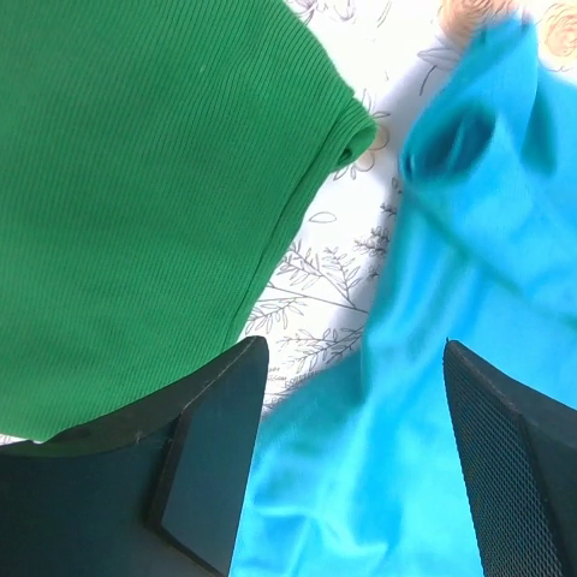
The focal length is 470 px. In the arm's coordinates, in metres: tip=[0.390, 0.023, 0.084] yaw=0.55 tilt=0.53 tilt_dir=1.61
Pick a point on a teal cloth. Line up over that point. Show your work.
Teal cloth: at (566, 243)
Spot straight below the gripper: (311, 272)
Gap right in the picture ≈ 0.125 m
Gap up in the picture ≈ 0.005 m
Picture right, in the arm's axes = (cos(yaw), sin(yaw)) = (cos(0.55), sin(0.55)) = (0.853, 0.523)
Picture up, in the arm's axes = (-sin(yaw), cos(yaw)) = (-0.523, 0.853)
Move = gap right × picture right + gap up × picture up = 0.125 × (0.853, 0.523) + 0.005 × (-0.523, 0.853) = (0.104, 0.070) m
Target = tip + move = (0.390, 0.023) + (0.104, 0.070) = (0.494, 0.093) m
Length of the move = √(0.104² + 0.070²) = 0.125 m
Lined up already (within 0.02 m)? 0.125 ≥ 0.02, so no
